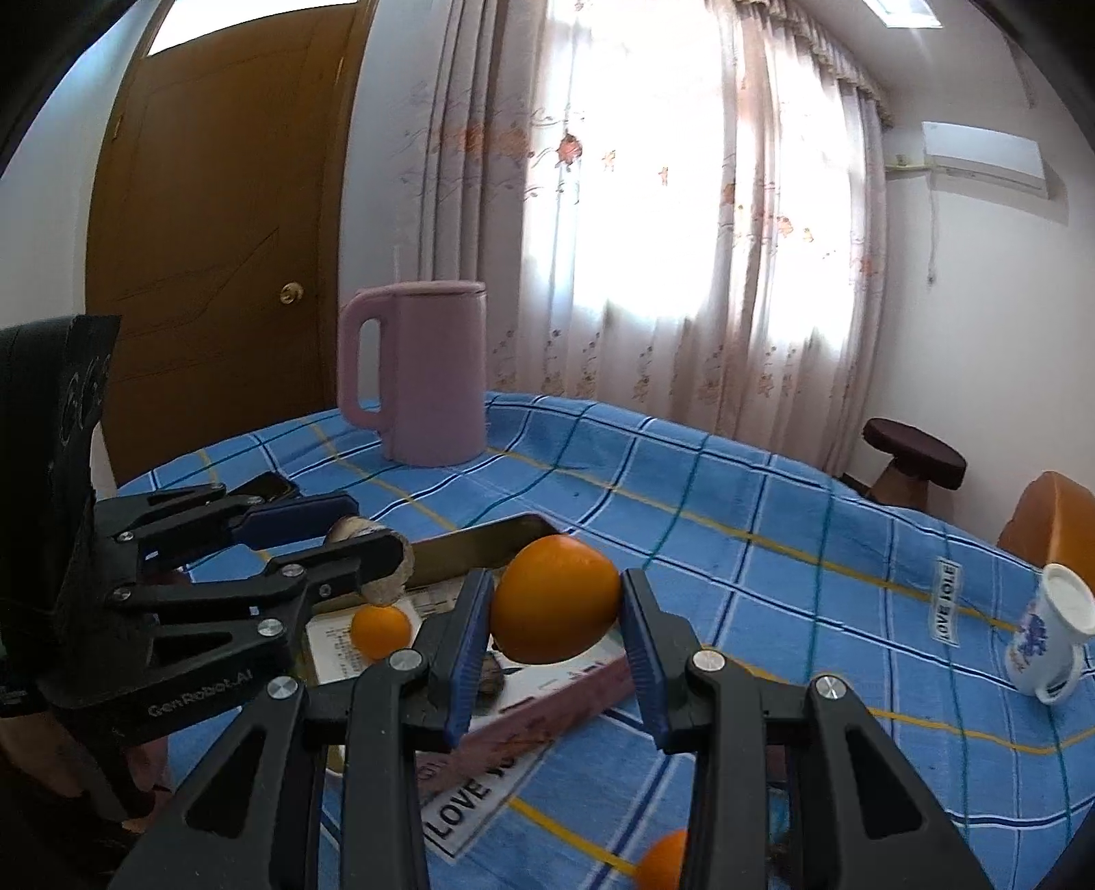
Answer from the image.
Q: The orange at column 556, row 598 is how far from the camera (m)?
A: Somewhere near 0.105 meters.
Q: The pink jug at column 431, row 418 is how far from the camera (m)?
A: Somewhere near 0.471 meters.
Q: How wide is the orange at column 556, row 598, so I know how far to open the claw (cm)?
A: Maybe 3.2 centimeters.
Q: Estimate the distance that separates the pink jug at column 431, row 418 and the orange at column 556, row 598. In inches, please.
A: 15.9 inches or so.
